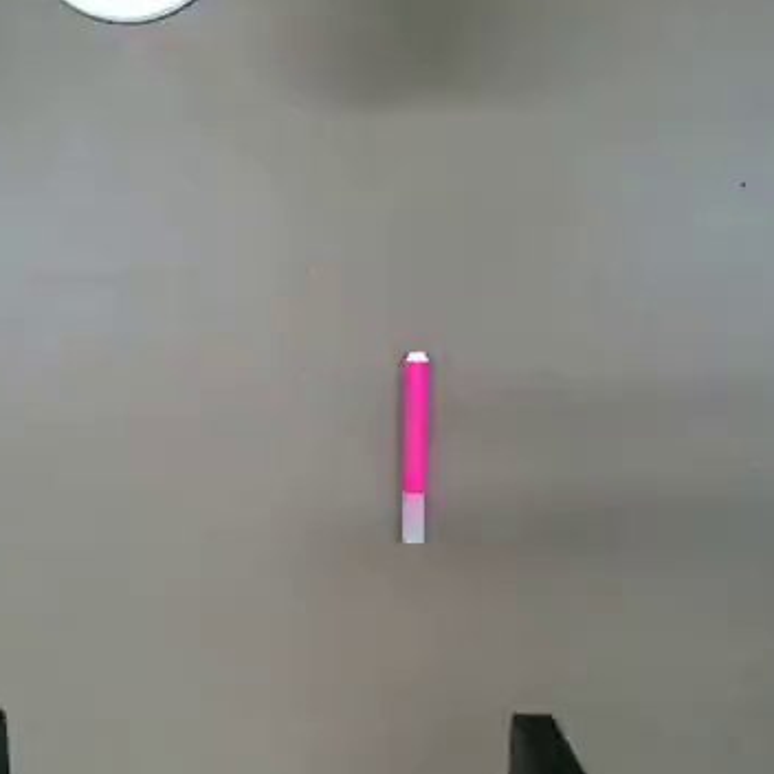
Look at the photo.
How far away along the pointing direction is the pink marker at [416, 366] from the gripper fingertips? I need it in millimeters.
The pink marker at [416, 366] is 434mm ahead.

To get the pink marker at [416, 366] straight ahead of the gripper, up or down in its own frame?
Shift up.

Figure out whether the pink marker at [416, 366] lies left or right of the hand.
Right, no doubt.

